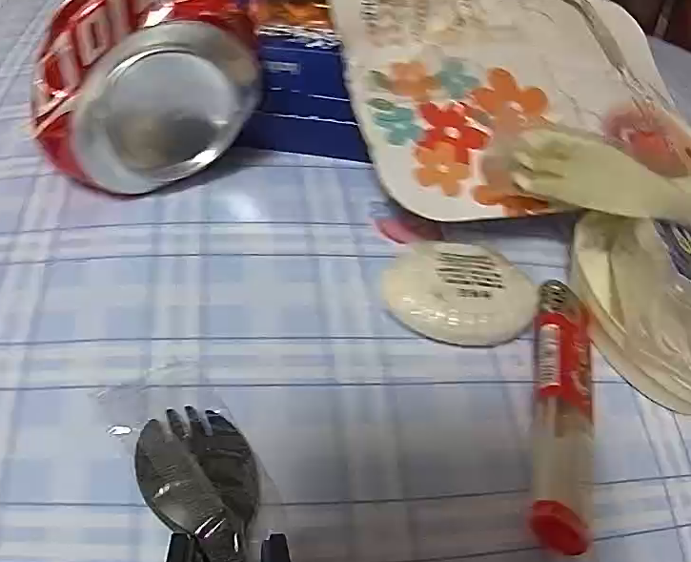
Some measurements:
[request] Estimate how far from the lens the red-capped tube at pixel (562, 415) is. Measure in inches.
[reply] 5.9 inches
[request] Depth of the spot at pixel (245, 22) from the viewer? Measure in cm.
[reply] 19.6 centimetres
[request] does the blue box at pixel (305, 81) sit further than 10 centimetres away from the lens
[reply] Yes
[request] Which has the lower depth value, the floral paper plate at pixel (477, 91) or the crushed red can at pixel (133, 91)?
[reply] The crushed red can
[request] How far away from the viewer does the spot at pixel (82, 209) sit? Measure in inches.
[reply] 7.6 inches
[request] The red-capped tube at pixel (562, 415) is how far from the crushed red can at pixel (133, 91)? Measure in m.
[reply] 0.157 metres
